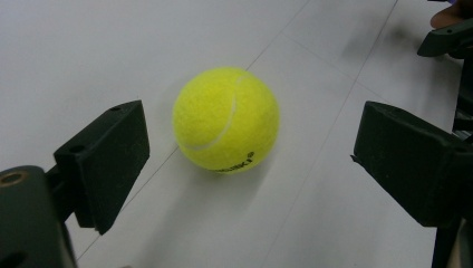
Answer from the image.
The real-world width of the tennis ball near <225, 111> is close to 60 mm.
